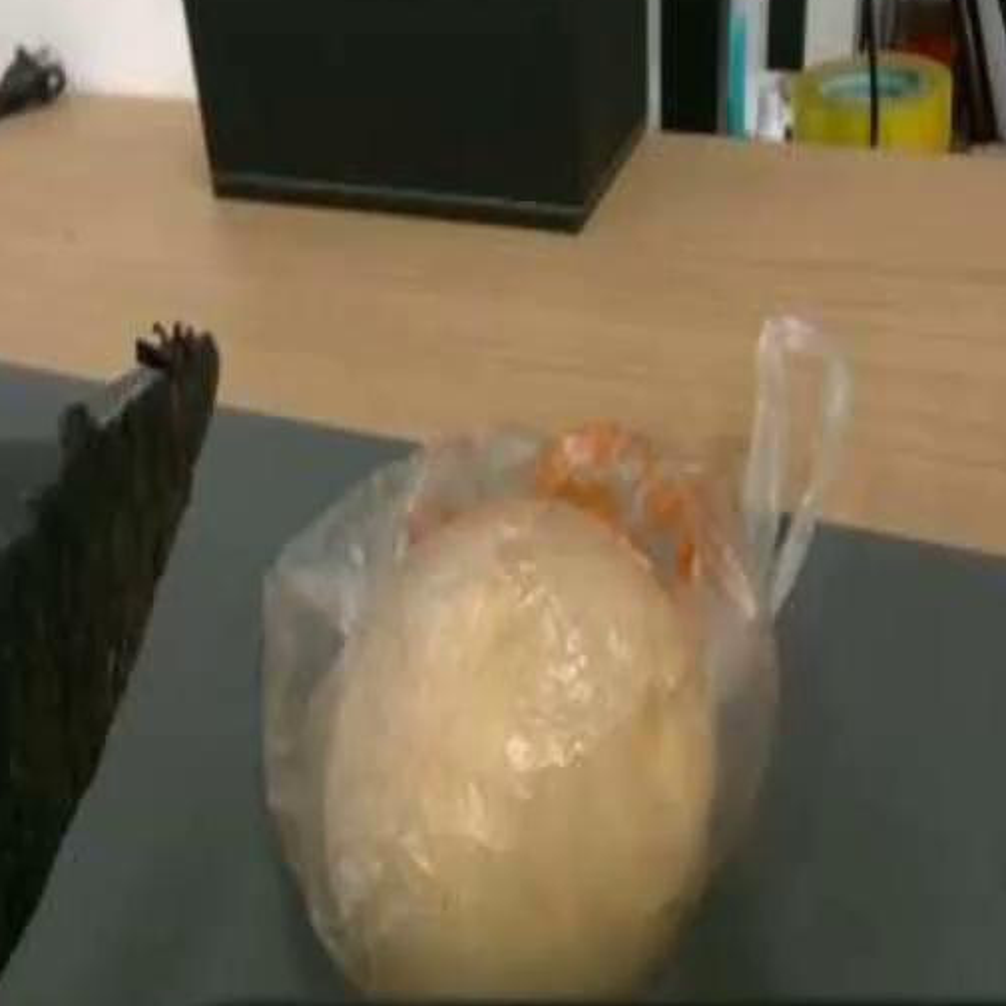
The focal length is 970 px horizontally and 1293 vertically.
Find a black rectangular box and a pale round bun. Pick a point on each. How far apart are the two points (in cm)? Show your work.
Black rectangular box: pixel (427, 56), depth ≈ 43.1 cm
Pale round bun: pixel (518, 773), depth ≈ 16.6 cm
Offset across the image ≈ 16.2 cm
Depth offset = 43.1 − 16.6 = 26.5 cm
Distance = √(offset across the image² + depth offset²) = √(16.2² + 26.5²) = 31.1 cm
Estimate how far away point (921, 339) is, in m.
0.34
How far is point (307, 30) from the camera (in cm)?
44.7
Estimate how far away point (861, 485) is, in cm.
28.3
